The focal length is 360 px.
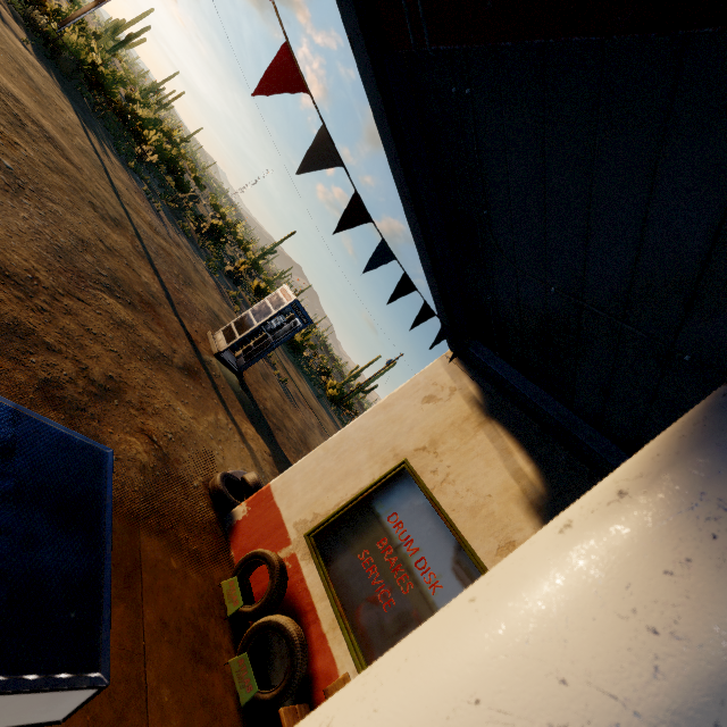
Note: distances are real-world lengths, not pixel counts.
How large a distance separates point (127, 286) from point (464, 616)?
8.83m

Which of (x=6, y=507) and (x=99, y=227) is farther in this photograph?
(x=99, y=227)

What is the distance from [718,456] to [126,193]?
53.4 ft

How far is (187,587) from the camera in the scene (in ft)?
12.2

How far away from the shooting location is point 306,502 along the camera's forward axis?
477 cm

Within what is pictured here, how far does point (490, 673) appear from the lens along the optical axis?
14.1 inches

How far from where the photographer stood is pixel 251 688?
10.8 feet

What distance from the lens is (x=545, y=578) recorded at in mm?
399

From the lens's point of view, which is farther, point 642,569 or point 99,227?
point 99,227

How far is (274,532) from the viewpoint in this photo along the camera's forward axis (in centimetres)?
469

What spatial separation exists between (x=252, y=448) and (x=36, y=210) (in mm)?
5607

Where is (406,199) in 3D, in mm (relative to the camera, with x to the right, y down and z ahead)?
(411, -1585, 3510)

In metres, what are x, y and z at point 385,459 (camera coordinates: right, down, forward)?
(0.29, 1.24, 4.71)

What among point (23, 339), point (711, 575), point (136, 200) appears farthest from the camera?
point (136, 200)

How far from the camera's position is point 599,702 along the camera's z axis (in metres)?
0.31

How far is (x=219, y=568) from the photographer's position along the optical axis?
4359mm

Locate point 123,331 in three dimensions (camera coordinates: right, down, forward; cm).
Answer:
(-397, -54, 601)

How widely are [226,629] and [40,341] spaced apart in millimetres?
3738

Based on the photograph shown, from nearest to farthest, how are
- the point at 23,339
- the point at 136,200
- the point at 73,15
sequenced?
the point at 23,339 → the point at 136,200 → the point at 73,15

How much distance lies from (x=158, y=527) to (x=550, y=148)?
480cm

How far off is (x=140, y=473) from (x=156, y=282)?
6756 mm

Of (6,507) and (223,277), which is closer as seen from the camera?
(6,507)

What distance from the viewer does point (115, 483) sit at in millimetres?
3752
